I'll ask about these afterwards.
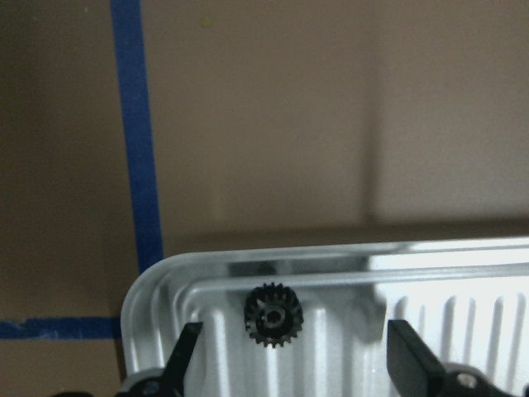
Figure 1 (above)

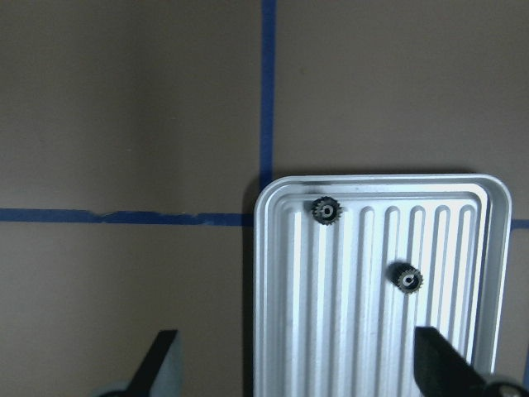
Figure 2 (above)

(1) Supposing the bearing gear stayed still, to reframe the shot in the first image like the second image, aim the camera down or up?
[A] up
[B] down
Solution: [B]
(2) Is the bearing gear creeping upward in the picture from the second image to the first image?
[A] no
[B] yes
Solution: [A]
